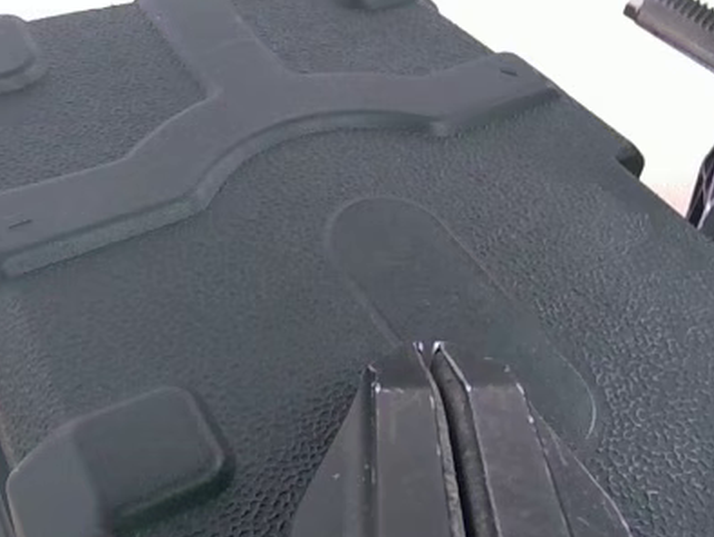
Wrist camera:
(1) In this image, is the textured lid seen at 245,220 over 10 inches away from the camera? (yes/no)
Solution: no
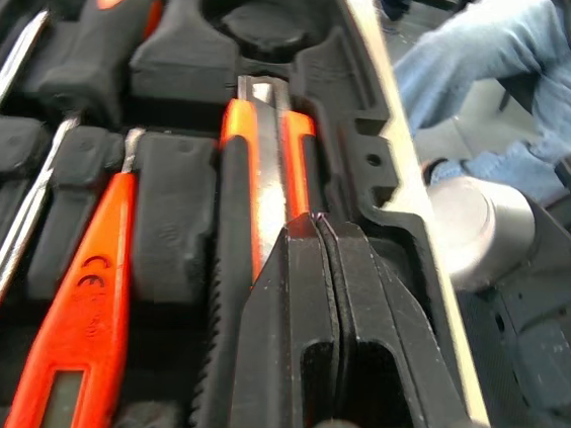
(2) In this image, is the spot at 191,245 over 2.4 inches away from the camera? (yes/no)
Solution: yes
